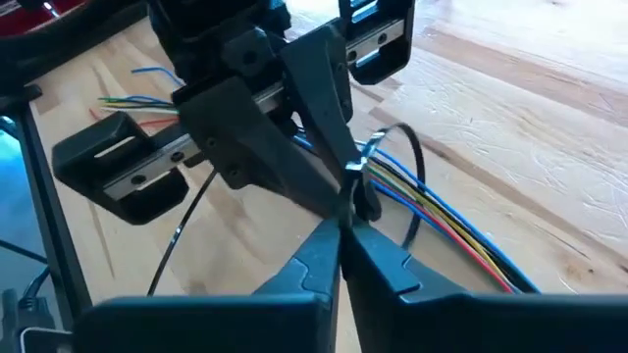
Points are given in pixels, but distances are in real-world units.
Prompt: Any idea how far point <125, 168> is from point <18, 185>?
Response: I'd say 24.0 cm.

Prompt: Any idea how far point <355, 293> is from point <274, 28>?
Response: I'd say 12.5 cm.

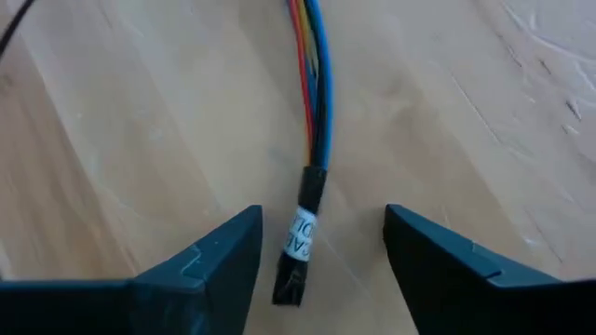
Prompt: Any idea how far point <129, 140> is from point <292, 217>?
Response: I'd say 7.4 cm.

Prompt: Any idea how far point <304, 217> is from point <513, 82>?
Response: I'd say 9.0 cm.

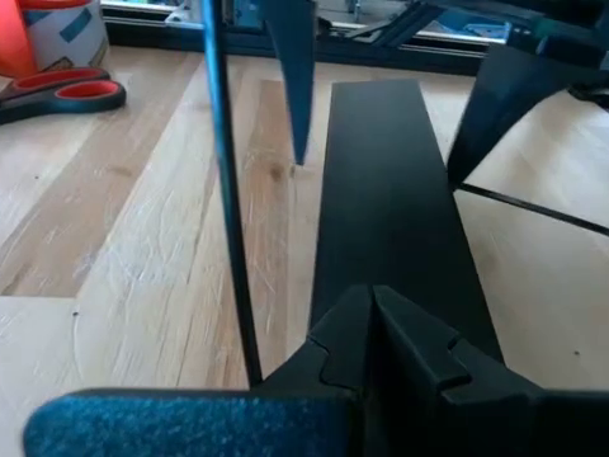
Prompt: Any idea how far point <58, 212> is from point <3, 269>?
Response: I'd say 2.9 cm.

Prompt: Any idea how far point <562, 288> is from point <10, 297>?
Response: I'd say 18.4 cm.

